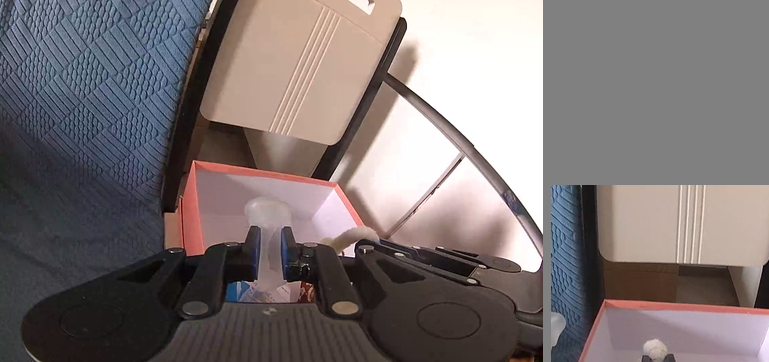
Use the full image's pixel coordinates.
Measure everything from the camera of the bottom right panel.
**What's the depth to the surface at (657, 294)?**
38.8 in

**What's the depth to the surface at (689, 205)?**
15.0 in

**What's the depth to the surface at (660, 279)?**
37.8 in

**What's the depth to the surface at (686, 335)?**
17.5 in

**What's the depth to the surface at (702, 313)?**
16.5 in

